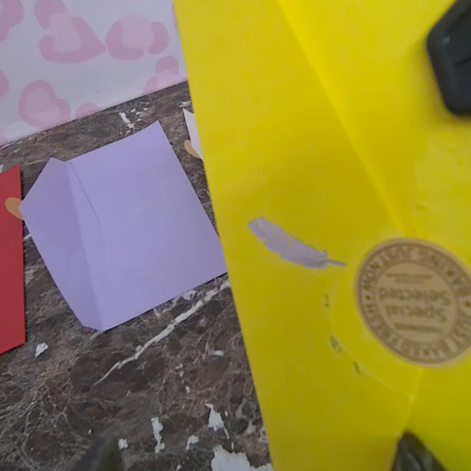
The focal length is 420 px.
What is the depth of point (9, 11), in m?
0.450
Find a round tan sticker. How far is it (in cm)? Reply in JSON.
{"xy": [419, 300], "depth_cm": 8.3}
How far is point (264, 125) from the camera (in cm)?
9.7
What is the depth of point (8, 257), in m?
0.374
